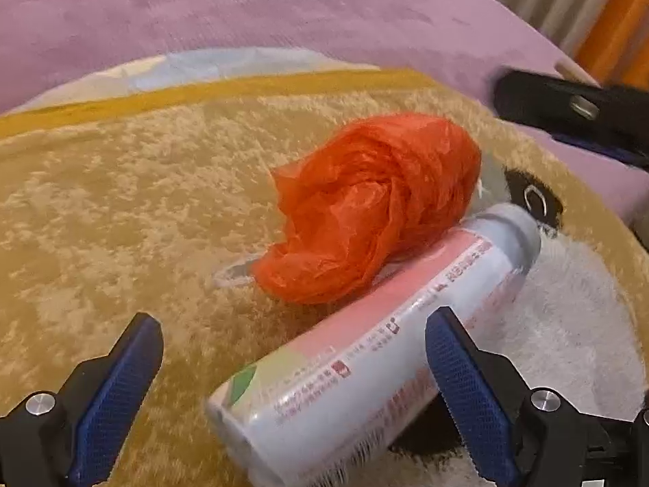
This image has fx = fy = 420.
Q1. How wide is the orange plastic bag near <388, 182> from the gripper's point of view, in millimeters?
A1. 48 millimeters

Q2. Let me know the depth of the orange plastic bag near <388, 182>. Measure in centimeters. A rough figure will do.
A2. 15 centimeters

